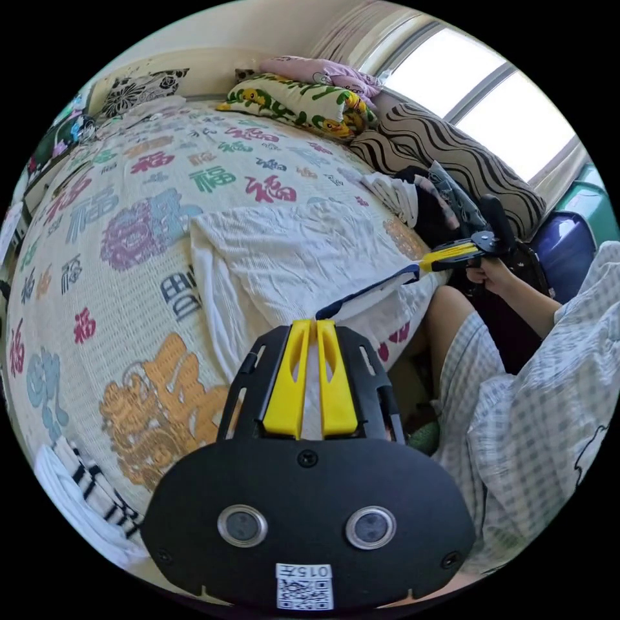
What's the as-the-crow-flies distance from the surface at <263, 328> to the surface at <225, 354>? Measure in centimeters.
6.3 centimeters.
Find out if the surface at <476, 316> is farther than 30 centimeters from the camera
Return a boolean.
True
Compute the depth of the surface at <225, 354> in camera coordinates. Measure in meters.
0.211 meters.
